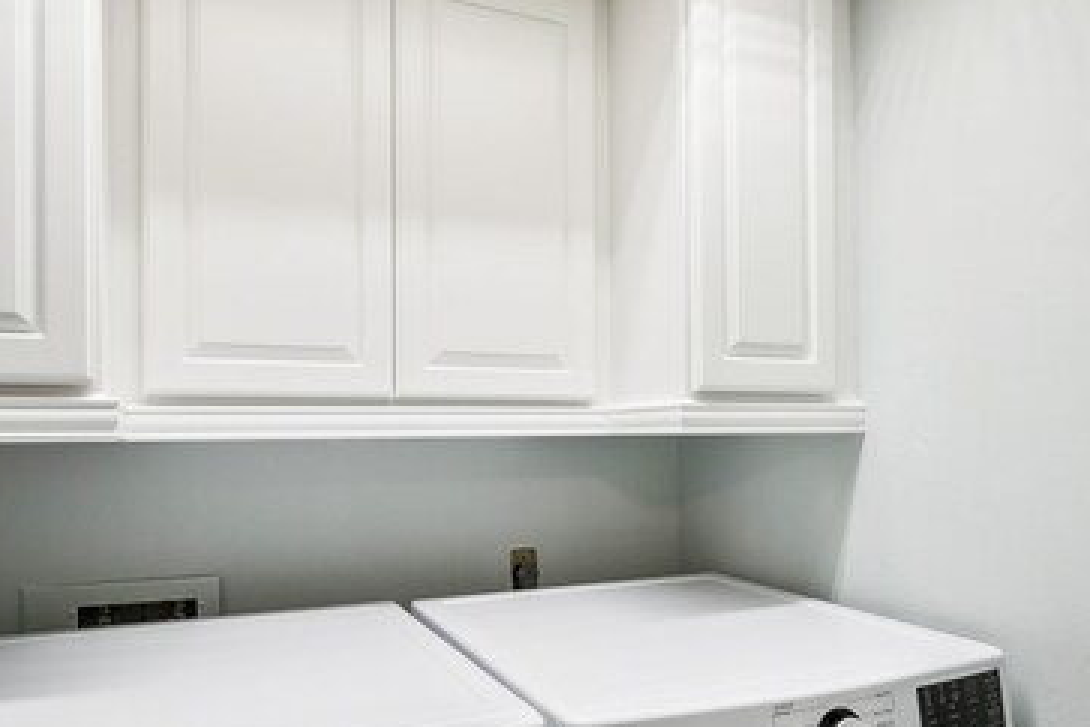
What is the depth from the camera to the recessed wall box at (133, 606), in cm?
133.1
